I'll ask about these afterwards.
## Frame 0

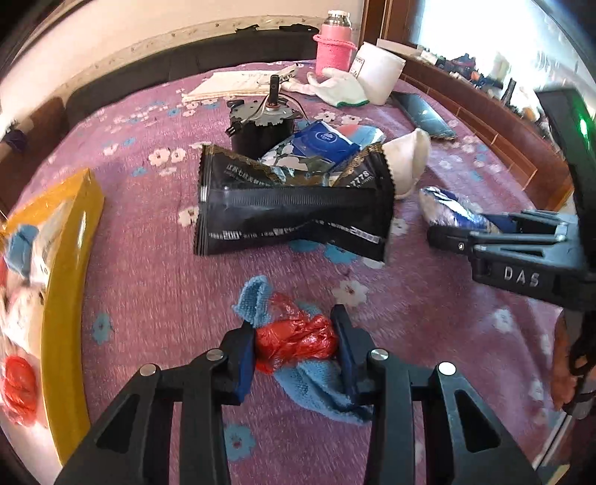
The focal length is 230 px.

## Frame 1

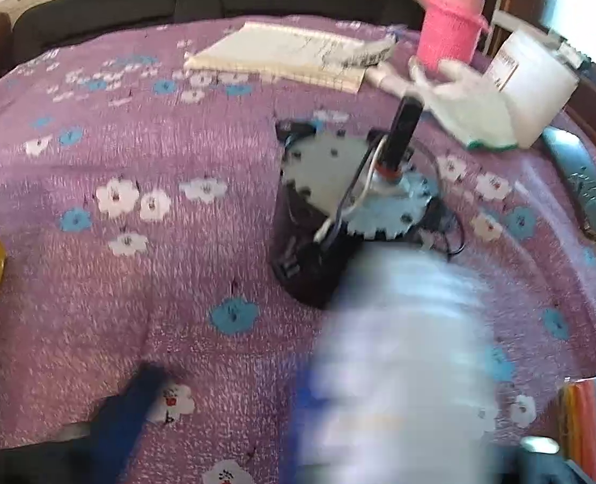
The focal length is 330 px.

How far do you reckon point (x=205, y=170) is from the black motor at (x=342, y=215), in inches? 5 inches.
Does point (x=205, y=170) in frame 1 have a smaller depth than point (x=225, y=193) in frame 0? No.
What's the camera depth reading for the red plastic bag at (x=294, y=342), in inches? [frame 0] 4 inches.
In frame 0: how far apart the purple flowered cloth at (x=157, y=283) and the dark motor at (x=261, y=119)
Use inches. 6 inches.
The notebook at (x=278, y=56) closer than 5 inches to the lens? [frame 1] No.
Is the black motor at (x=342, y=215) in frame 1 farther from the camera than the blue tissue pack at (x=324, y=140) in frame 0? No.
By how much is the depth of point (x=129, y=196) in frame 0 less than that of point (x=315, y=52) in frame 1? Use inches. 7 inches.
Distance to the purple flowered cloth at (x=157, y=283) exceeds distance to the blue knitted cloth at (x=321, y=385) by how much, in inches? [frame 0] 2 inches.
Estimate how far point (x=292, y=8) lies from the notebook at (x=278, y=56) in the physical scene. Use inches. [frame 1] 42 inches.
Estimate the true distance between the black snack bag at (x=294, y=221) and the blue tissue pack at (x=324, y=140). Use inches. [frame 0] 3 inches.
